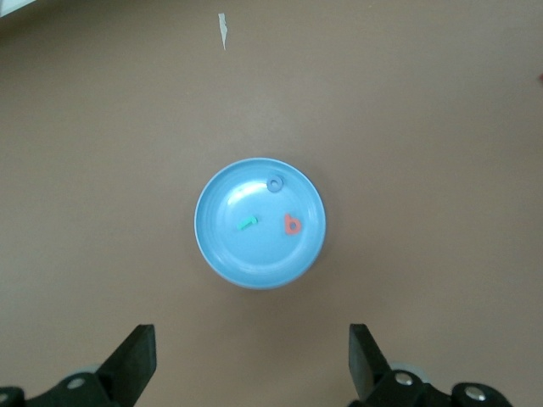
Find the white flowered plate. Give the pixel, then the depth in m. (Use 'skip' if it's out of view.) skip
